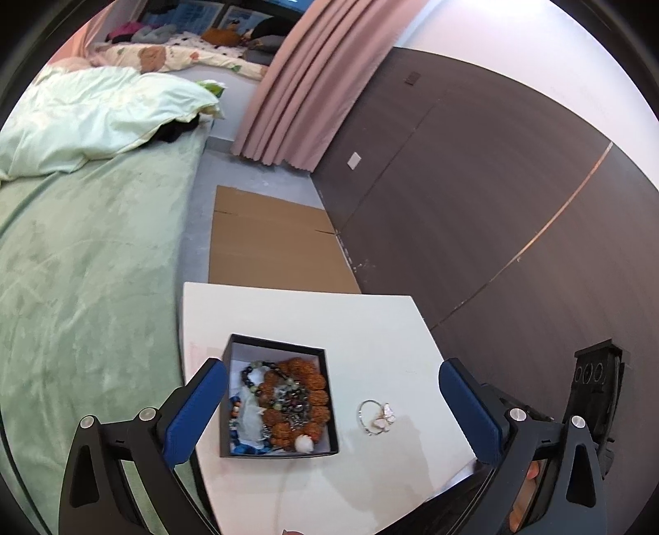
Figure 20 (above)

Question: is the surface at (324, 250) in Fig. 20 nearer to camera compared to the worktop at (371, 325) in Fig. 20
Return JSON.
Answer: {"estimate": false}

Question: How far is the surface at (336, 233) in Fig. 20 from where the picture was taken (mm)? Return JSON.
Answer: {"estimate_mm": 1408}

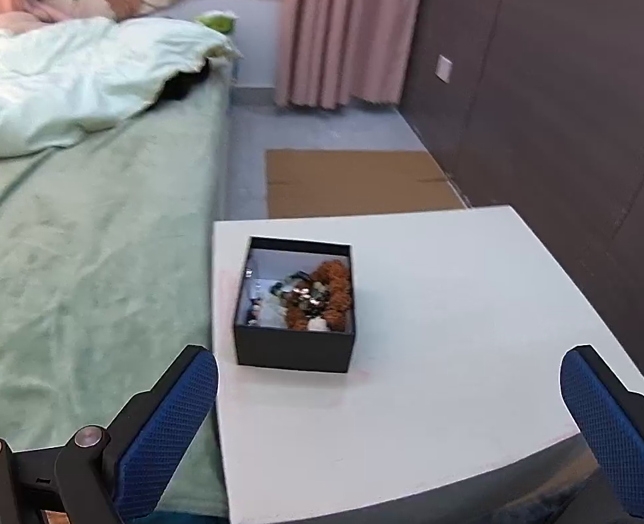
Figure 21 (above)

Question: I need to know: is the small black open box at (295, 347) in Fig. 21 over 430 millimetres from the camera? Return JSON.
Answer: {"estimate": false}

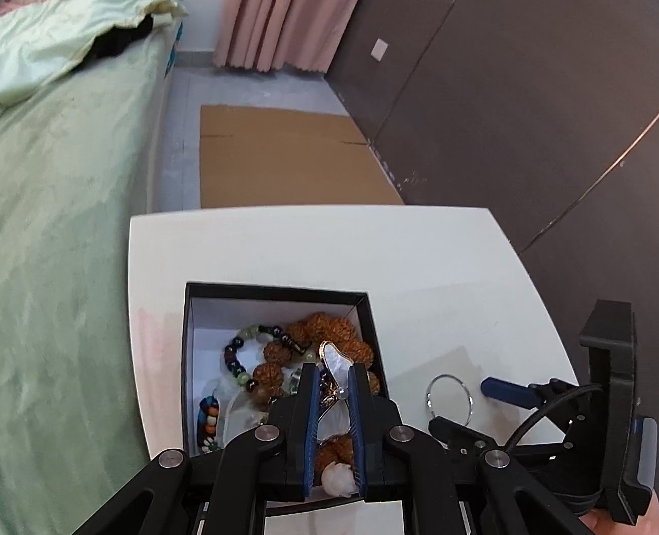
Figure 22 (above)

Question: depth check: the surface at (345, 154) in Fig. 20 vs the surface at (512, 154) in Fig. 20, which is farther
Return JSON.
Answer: {"estimate": "surface at (345, 154) in Fig. 20"}

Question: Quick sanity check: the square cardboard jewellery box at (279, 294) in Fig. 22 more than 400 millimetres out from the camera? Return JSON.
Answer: {"estimate": false}

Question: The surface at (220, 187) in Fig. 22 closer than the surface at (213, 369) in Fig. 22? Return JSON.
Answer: {"estimate": false}

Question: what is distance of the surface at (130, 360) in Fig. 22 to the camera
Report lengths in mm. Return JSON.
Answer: {"estimate_mm": 174}

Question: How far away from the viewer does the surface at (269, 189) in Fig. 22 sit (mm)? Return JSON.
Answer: {"estimate_mm": 913}

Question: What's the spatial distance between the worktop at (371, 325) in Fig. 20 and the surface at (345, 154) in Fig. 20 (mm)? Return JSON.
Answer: {"estimate_mm": 1325}

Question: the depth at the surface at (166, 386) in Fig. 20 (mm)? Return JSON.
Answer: {"estimate_mm": 209}

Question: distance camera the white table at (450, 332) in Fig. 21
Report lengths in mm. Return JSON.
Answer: {"estimate_mm": 407}

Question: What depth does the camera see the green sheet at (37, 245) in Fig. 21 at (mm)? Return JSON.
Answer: {"estimate_mm": 446}

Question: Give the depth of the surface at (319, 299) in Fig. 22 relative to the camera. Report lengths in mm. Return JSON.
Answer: {"estimate_mm": 178}

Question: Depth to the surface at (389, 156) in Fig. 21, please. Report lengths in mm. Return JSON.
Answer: {"estimate_mm": 1581}

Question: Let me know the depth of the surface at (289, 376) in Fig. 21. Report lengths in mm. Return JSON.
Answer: {"estimate_mm": 360}

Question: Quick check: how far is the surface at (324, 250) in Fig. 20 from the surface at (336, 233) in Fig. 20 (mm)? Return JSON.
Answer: {"estimate_mm": 207}

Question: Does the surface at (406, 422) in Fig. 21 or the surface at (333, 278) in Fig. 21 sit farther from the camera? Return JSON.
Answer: {"estimate": "surface at (333, 278) in Fig. 21"}

